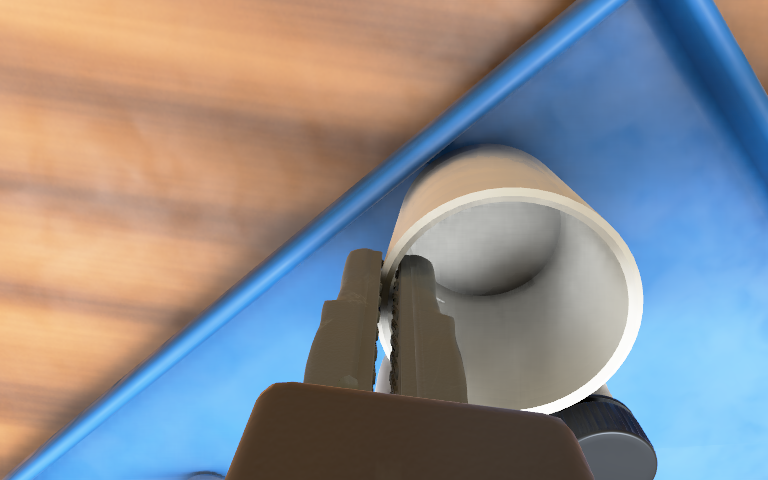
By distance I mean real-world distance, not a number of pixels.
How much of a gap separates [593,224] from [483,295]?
0.341ft

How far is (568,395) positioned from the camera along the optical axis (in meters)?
0.161

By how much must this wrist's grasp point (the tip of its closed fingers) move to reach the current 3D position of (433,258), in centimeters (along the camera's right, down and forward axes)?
(2.2, -0.3, 6.6)

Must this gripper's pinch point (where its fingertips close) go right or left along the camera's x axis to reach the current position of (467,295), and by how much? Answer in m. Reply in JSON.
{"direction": "right", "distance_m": 0.038}

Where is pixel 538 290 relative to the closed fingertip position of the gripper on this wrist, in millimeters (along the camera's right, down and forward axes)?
(67, 11, 53)

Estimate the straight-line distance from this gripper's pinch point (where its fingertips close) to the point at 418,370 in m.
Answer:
0.065

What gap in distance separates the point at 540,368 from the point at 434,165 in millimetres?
89

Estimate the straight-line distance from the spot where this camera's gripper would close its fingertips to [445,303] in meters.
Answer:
0.064

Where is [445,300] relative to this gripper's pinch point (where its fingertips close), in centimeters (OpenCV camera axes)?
(2.6, 1.6, 5.9)

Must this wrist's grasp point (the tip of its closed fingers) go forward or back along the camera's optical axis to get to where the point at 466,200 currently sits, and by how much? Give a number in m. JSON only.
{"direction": "back", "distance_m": 0.027}

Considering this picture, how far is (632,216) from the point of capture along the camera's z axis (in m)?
0.230

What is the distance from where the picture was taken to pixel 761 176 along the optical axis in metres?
0.216

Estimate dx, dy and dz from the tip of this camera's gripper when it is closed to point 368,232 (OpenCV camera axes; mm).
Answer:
(-9, -15, 70)

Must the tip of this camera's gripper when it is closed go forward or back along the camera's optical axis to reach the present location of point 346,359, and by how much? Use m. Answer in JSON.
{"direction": "back", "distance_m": 0.062}

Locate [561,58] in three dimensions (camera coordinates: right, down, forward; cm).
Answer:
(7.3, -7.5, 20.7)

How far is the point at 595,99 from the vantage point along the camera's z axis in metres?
0.212

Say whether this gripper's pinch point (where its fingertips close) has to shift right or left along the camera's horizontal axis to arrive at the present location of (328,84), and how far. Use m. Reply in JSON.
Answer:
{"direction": "left", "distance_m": 0.026}

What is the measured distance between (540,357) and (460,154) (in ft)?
0.274

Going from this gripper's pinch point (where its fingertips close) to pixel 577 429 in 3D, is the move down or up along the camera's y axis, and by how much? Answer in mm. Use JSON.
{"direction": "down", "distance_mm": 49}

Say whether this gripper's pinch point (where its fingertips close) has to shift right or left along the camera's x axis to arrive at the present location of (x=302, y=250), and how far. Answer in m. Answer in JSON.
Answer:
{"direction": "left", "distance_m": 0.036}
